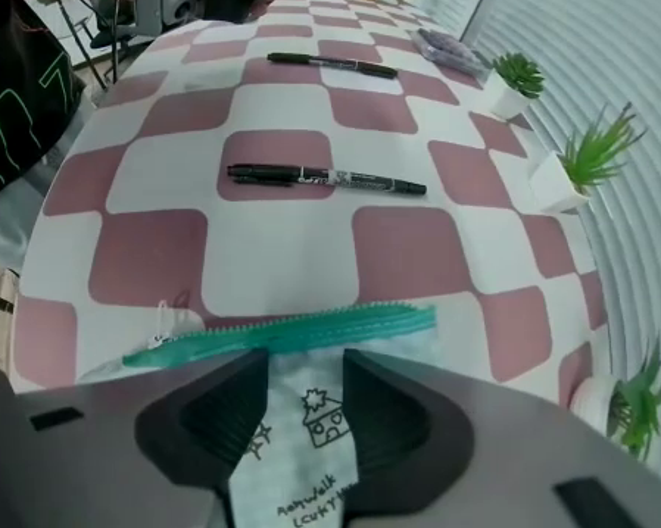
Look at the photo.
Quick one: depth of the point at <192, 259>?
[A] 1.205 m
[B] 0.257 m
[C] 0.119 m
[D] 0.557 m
C
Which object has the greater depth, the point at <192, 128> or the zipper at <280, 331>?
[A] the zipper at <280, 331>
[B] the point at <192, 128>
B
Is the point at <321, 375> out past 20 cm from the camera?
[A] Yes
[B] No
B
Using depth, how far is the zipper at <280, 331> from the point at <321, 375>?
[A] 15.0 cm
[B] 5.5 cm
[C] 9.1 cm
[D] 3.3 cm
D
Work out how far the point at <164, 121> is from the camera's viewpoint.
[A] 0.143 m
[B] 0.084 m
A
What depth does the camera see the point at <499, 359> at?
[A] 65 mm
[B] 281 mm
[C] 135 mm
C
